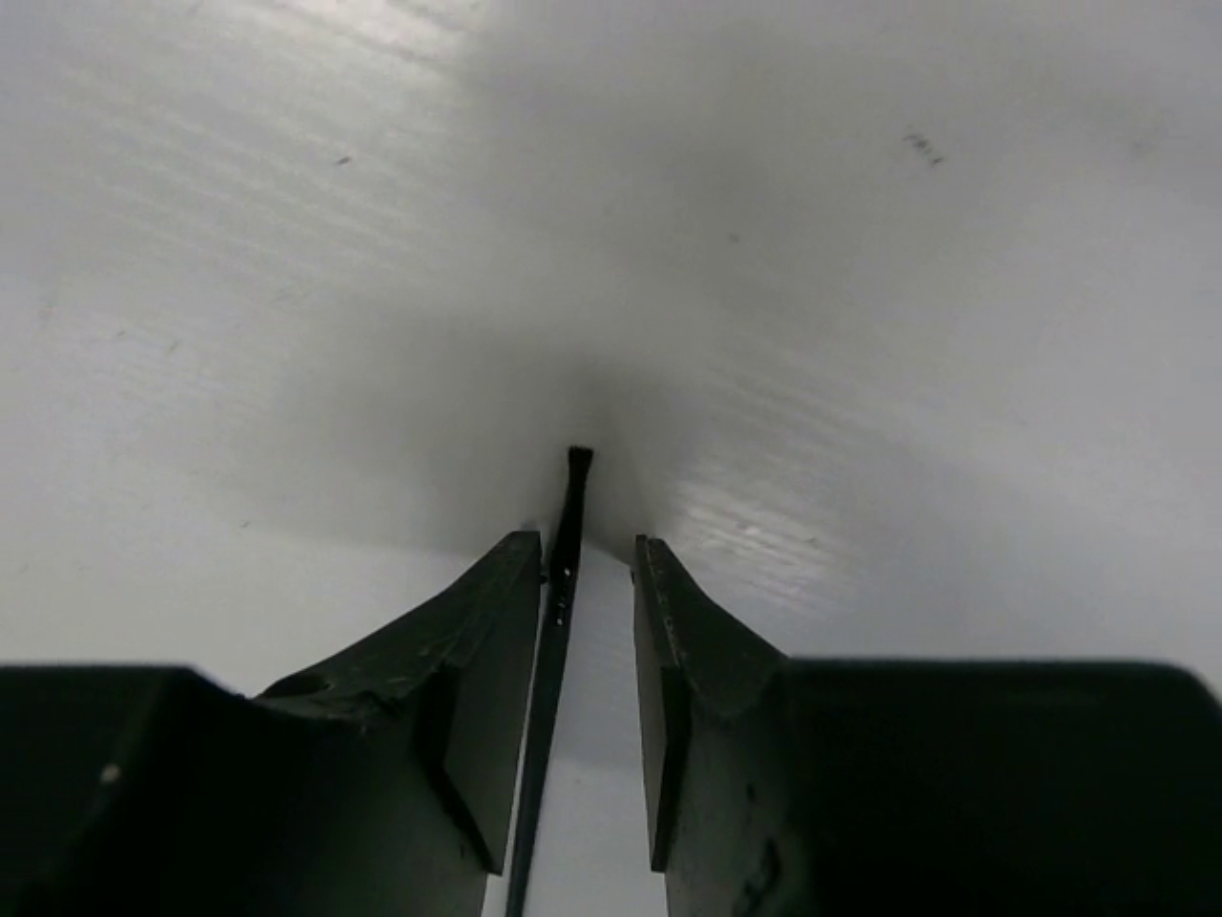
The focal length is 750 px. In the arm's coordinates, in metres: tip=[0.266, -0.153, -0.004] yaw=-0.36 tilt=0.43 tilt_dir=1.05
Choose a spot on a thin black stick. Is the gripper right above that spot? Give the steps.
Thin black stick: pixel (566, 549)
Spot straight below the gripper: (580, 549)
Offset right in the image: about -0.003 m
Offset up in the image: about 0.005 m
Image right, in the arm's axes = (cos(yaw), sin(yaw)) = (cos(-0.36), sin(-0.36)) = (0.936, -0.352)
Image up, in the arm's axes = (-sin(yaw), cos(yaw)) = (0.352, 0.936)
Move = offset right * image right + offset up * image up = -0.003 * (0.936, -0.352) + 0.005 * (0.352, 0.936) = (-0.001, 0.006) m
Goal = tip + move = (0.266, -0.153) + (-0.001, 0.006) = (0.265, -0.147) m
Distance to move = sqrt((-0.001)^2 + 0.006^2) = 0.006 m
Lined up (within 0.02 m)? 0.006 < 0.02, so yes
